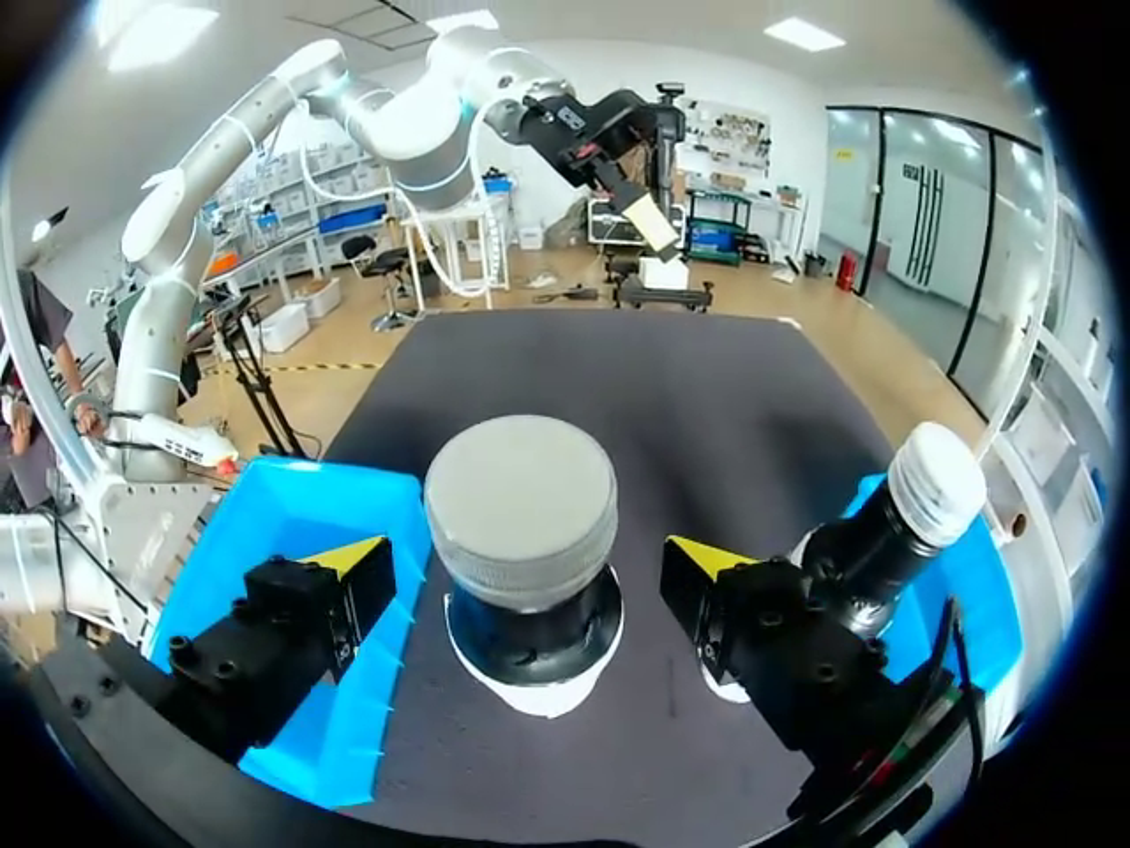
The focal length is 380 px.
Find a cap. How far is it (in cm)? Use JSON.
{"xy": [519, 490], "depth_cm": 6.8}
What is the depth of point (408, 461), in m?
0.340
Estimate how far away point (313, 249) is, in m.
2.613
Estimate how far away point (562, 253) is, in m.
3.393
